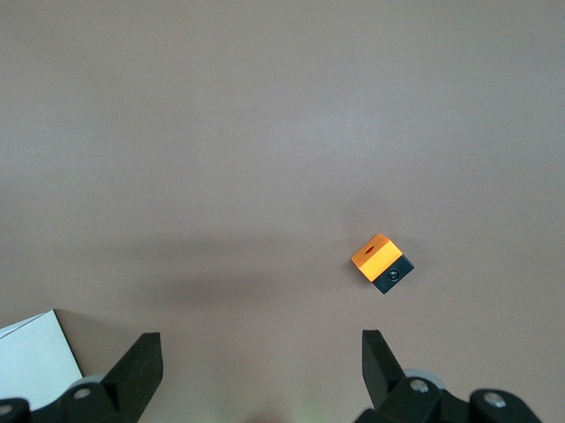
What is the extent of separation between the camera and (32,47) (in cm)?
60.8

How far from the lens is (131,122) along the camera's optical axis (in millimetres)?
622

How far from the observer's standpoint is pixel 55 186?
2.086ft

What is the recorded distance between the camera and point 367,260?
572 millimetres

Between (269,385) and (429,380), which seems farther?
(269,385)

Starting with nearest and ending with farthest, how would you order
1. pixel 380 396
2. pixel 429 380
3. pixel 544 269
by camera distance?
pixel 429 380 → pixel 380 396 → pixel 544 269

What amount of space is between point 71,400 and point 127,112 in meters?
0.61

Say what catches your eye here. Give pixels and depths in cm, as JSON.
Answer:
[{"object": "cabinet", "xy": [31, 357], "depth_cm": 57.1}]

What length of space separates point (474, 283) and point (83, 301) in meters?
0.76

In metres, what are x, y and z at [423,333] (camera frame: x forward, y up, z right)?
(0.664, -0.237, 0.271)

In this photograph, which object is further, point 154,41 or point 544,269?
point 544,269

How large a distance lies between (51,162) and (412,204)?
677 mm

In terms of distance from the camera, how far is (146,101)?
0.62 metres

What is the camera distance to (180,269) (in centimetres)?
65.2

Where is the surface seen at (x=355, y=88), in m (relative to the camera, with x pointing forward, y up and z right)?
(0.612, 0.224, 0.127)

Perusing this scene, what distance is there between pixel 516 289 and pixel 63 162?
0.89 m

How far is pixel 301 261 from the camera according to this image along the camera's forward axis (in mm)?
649

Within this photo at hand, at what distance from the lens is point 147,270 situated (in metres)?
0.65
